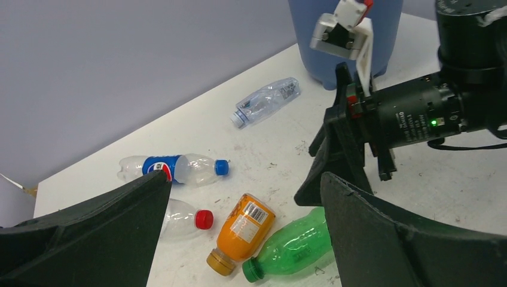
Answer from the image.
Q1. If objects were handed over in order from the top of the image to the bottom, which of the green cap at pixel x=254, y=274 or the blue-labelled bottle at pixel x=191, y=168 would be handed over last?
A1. The green cap.

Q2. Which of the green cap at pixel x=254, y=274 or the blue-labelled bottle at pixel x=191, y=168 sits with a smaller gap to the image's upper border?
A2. The blue-labelled bottle.

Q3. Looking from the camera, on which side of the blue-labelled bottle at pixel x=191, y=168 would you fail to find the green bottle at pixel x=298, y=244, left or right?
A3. Left.

